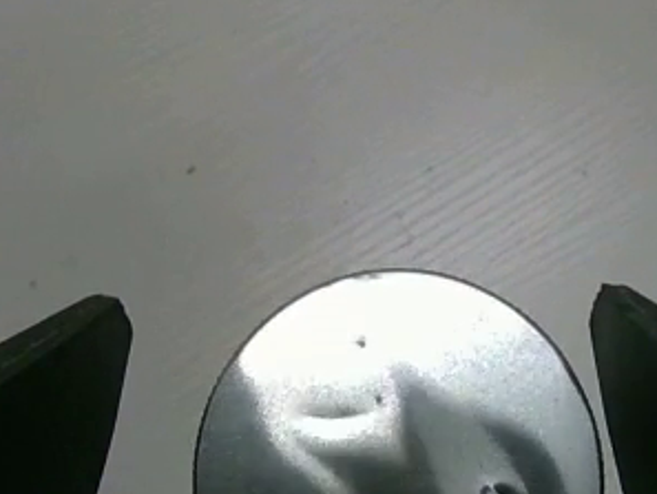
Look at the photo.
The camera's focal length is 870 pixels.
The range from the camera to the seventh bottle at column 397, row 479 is 123 mm.
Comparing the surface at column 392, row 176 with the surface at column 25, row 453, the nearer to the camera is the surface at column 25, row 453.
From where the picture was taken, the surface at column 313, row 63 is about 296 mm away.
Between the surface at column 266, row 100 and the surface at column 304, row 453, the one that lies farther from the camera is the surface at column 266, row 100.
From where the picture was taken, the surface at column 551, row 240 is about 280 mm away.
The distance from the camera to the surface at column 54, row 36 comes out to 303 mm.
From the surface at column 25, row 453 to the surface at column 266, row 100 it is 197 mm.
